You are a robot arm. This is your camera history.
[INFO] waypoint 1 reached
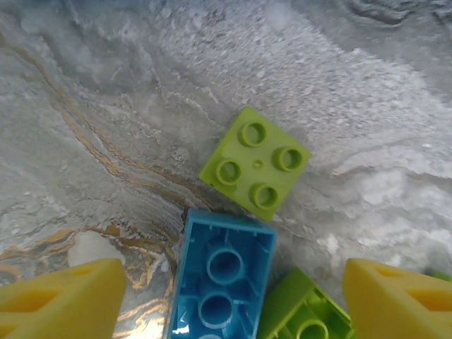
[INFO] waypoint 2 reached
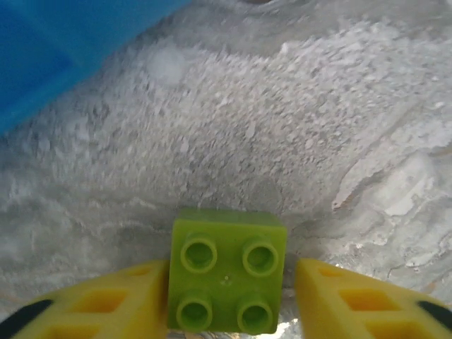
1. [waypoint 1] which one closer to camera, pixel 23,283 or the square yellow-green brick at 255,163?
pixel 23,283
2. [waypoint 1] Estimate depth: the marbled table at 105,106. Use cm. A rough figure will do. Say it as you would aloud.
eleven centimetres
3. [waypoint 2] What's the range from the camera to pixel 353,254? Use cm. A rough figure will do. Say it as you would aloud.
ten centimetres
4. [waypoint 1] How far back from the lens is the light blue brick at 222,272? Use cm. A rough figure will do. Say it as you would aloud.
ten centimetres
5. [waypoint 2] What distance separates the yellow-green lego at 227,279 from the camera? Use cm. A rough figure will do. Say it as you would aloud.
eight centimetres
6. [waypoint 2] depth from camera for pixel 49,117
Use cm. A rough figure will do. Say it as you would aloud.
nine centimetres
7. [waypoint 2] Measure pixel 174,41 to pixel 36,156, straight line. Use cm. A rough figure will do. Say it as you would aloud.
six centimetres
